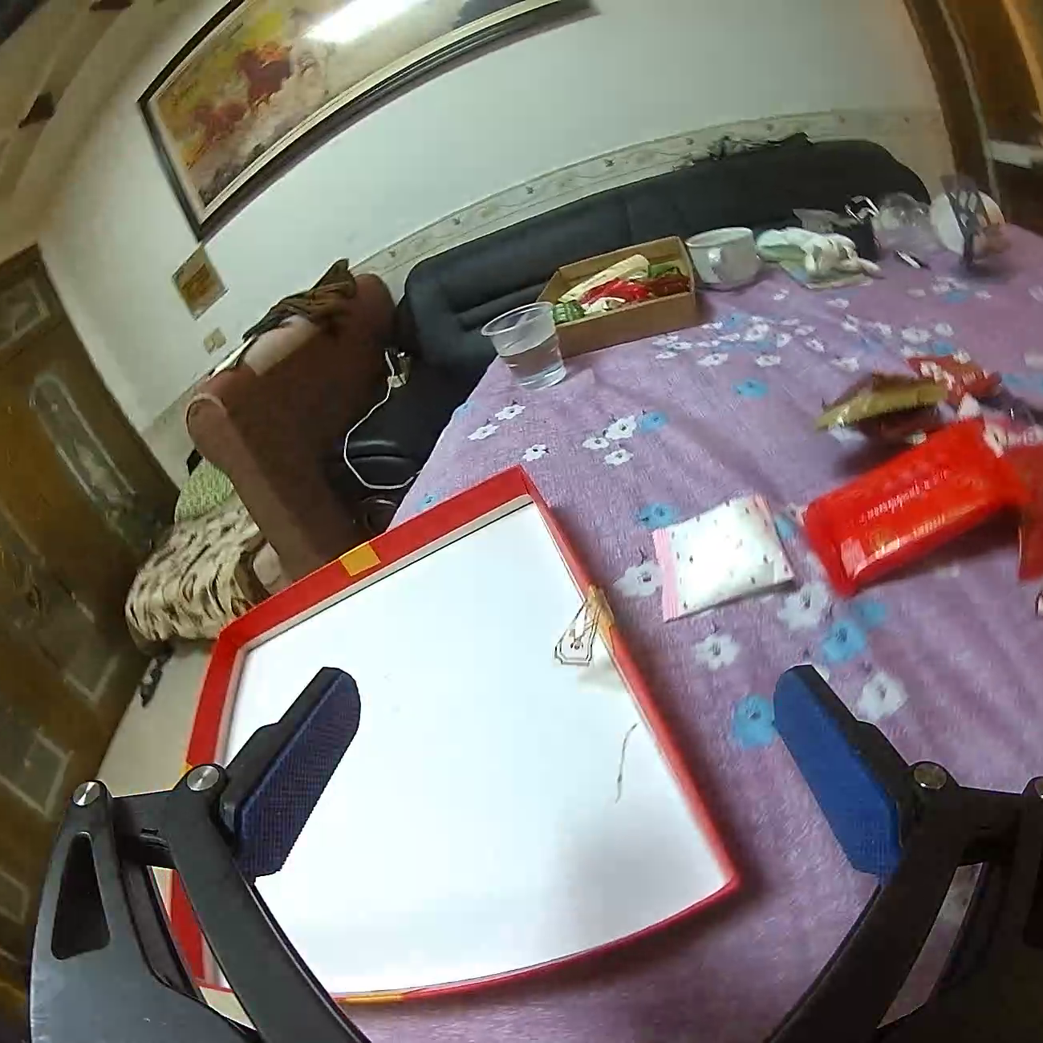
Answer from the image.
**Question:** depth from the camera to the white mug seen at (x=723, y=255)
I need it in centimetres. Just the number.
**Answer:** 48

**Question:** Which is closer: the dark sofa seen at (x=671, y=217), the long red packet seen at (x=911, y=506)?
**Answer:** long red packet

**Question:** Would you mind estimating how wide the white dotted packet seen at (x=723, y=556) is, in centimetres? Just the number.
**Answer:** 6

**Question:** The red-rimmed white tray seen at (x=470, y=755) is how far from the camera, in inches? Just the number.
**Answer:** 8

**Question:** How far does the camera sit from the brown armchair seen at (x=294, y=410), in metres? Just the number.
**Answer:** 1.18

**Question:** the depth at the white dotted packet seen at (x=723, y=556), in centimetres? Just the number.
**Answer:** 22

